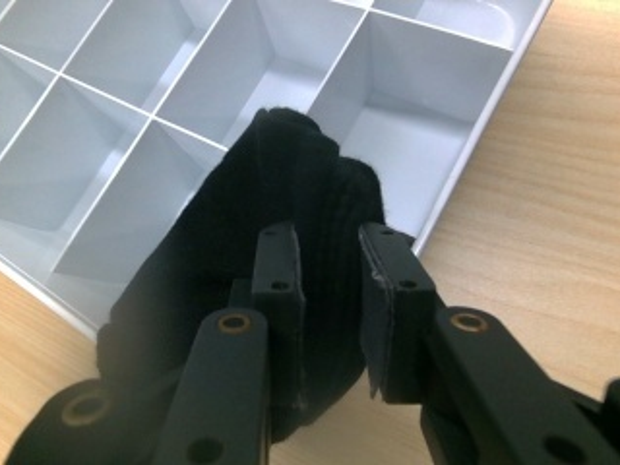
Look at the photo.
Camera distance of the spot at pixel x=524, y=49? Around 13.2 cm
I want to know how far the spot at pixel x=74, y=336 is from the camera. Around 21.5 cm
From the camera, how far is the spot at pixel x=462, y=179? Around 20.4 cm
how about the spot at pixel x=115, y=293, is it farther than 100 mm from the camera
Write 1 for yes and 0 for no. 1
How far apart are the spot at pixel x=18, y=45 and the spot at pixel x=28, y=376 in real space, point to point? Around 18.4 cm
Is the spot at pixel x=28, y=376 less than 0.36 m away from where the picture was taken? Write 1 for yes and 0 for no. 1
